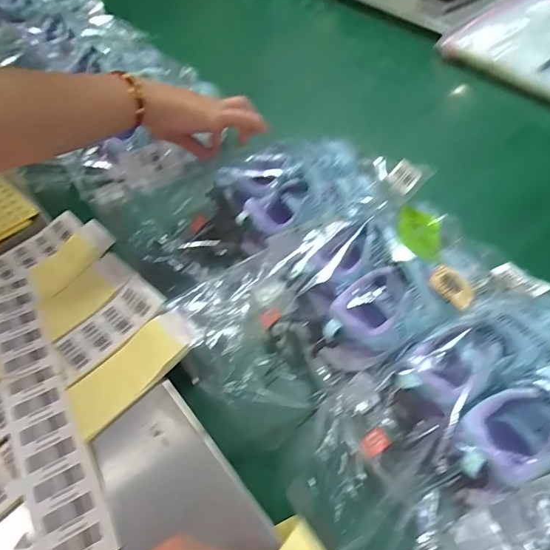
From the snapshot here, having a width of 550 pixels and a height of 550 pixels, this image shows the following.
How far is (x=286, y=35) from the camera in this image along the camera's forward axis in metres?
1.291

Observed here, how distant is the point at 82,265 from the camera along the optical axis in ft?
1.556

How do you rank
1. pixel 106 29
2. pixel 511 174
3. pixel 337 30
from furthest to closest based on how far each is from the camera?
1. pixel 337 30
2. pixel 106 29
3. pixel 511 174

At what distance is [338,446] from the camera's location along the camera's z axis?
12.47 inches

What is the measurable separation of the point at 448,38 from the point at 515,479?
0.740m

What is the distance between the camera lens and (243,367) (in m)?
0.359

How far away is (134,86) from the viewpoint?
0.419 m

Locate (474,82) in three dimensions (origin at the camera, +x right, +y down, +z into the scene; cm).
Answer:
(33.9, -32.4, 71.0)

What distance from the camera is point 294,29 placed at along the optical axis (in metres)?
1.274

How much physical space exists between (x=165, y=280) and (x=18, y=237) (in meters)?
0.213

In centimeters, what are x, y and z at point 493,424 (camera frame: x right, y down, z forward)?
(18.0, 12.4, 33.0)

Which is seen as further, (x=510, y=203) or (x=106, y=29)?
(x=106, y=29)

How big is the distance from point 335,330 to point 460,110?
498 millimetres

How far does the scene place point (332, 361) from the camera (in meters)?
0.401

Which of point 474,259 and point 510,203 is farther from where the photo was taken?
point 510,203

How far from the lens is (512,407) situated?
1.075 feet

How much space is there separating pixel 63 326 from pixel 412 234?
0.373 metres

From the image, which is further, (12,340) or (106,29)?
(106,29)

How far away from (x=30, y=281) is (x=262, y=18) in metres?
1.070

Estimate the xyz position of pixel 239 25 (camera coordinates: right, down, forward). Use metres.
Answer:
(-0.096, -0.696, 1.211)

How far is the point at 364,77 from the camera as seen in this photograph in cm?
76.4

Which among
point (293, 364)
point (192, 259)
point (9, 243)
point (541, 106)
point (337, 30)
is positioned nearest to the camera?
point (293, 364)

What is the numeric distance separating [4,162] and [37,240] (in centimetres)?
17.4
